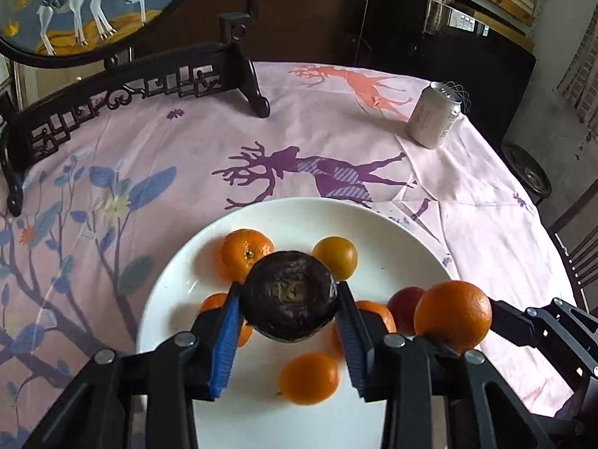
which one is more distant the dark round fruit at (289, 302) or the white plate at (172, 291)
white plate
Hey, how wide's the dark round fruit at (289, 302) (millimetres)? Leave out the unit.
39
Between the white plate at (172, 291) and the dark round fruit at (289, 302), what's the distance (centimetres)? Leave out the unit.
11.3
